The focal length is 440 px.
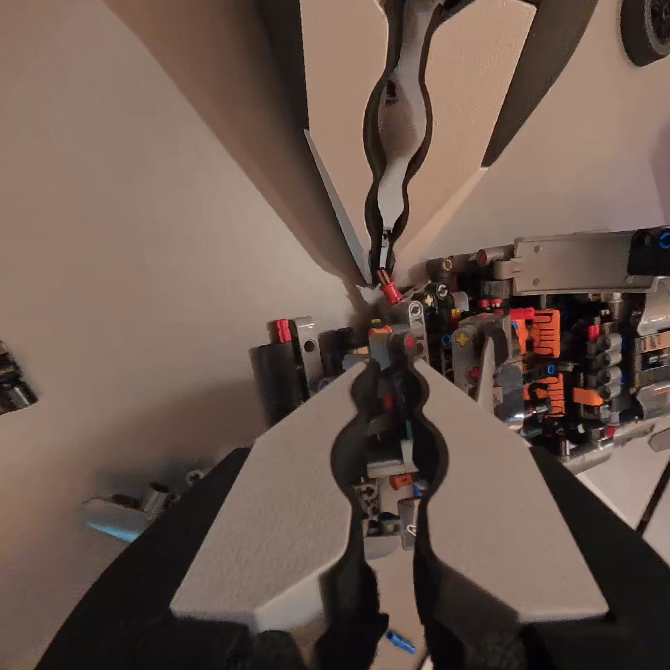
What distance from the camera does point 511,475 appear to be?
0.265 ft

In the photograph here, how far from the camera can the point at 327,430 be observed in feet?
0.322

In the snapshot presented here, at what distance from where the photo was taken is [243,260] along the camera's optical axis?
0.180m

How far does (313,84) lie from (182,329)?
0.297ft

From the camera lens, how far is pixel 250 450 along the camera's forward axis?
0.094 meters

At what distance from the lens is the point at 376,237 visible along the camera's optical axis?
0.181 m

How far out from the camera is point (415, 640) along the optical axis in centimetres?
22.6

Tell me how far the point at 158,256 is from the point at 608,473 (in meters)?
0.331

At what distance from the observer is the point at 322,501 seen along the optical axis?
0.078m

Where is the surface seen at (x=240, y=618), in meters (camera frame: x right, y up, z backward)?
(-0.013, -0.040, -0.059)

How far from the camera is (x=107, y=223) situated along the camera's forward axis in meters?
0.160

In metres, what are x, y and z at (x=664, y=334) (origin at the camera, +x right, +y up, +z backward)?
(0.156, 0.000, -0.193)

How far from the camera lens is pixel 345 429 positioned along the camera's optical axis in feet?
0.321

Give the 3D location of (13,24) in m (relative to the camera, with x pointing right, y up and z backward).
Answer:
(-0.086, 0.082, -0.151)
